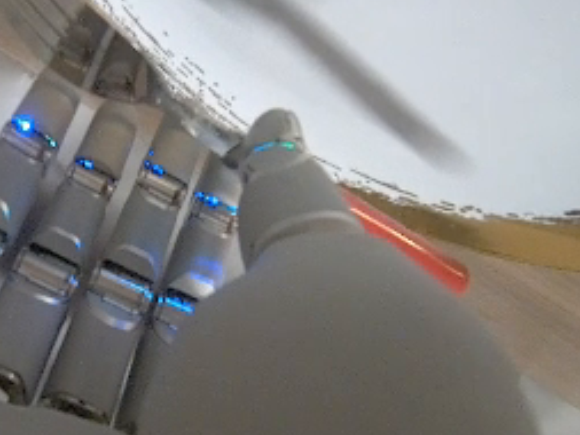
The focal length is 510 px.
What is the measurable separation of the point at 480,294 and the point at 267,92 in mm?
204

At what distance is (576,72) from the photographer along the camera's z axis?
15.8 centimetres

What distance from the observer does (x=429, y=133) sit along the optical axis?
0.211 m

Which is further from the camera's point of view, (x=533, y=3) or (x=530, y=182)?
(x=530, y=182)

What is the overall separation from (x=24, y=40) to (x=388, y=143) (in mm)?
272

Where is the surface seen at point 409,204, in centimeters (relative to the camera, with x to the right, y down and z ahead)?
(5.0, -0.4, 25.7)

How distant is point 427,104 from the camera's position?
0.647 feet

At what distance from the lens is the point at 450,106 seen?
0.192 m

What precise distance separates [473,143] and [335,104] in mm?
52

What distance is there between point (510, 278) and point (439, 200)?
3.85 inches

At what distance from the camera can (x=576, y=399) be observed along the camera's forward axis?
48.7cm

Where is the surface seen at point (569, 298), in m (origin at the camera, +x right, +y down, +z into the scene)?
(0.134, 0.041, 0.300)

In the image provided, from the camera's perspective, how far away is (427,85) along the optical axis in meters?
0.190

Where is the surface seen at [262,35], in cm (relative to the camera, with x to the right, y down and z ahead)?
(-1.3, -6.3, 20.6)

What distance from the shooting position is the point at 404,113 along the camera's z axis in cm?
20.7

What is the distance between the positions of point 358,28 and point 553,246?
0.345 ft

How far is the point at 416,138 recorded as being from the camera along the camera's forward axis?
0.713ft

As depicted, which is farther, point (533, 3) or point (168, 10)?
point (168, 10)

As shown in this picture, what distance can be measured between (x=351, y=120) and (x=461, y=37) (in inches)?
2.66

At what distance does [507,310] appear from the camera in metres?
0.364
